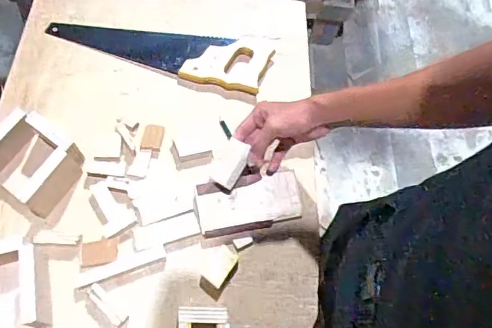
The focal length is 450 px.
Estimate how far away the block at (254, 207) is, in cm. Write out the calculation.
Edges: (195, 212), (300, 195)
Real size ~ 15.8 cm
Size in the image = sqrt((300 - 195)**2 + (212 - 195)**2) = 106 px
Depth = focal length * real size / size in the image = 450 * 15.8 / 106 = 67.1 cm
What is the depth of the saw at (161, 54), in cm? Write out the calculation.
Edges: (46, 32), (272, 57)
Real size ~ 41.2 cm
Size in the image = sqrt((272 - 46)**2 + (57 - 32)**2) = 227 px
Depth = focal length * real size / size in the image = 450 * 41.2 / 227 = 81.7 cm
